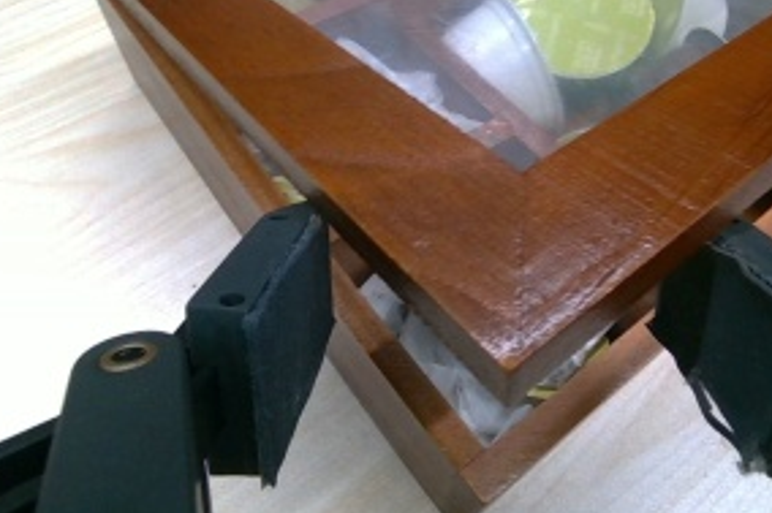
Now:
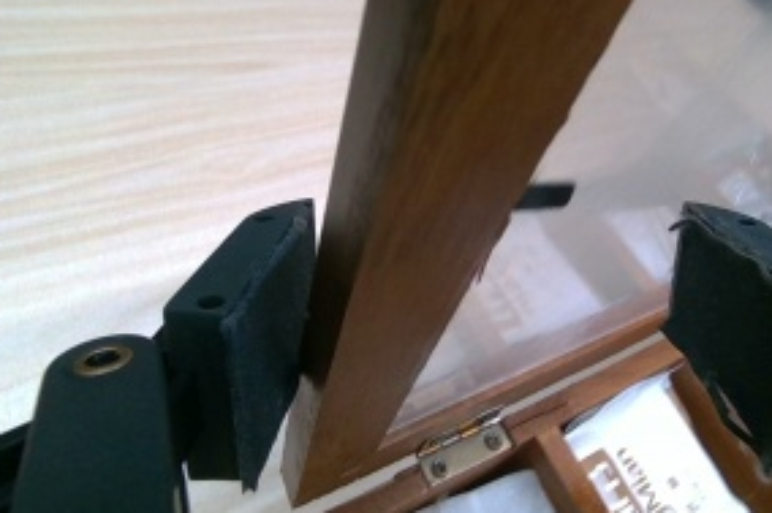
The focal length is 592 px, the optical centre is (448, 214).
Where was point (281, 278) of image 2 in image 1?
on the gripper
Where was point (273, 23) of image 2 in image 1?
out of view
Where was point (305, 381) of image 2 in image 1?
on the gripper
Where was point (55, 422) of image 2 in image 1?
on the gripper
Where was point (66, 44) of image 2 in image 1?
out of view
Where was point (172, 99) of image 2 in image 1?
out of view
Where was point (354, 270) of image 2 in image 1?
on the gripper
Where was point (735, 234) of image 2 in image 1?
on the gripper
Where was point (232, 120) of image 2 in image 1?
out of view
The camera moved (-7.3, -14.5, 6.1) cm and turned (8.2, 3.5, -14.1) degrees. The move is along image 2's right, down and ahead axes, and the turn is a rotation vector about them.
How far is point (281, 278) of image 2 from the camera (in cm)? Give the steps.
In image 1: it moves with the camera, so can't triangulate
Depth by eye: about 8.0 cm
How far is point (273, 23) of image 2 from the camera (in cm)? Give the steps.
In image 1: out of view, so can't triangulate
Depth by eye: about 31.5 cm
